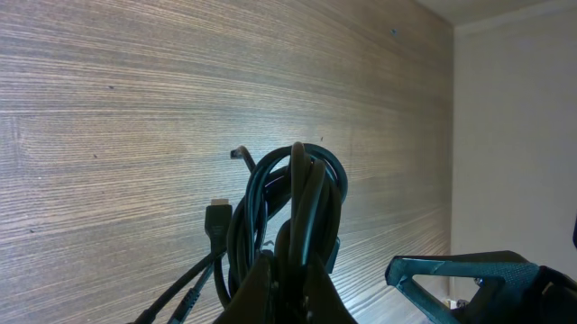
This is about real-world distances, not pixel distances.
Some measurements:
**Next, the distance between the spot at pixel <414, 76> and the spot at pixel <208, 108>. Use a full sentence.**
Measured in 3D, the distance from the spot at pixel <414, 76> to the spot at pixel <208, 108> is 518mm.

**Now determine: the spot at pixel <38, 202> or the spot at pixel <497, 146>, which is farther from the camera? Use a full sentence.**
Of the spot at pixel <38, 202> and the spot at pixel <497, 146>, the camera is farther from the spot at pixel <497, 146>.

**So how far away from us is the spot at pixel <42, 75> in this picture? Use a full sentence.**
Measured from the camera, the spot at pixel <42, 75> is 247mm away.

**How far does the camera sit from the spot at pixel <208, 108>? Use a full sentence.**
The range from the camera to the spot at pixel <208, 108> is 346mm.

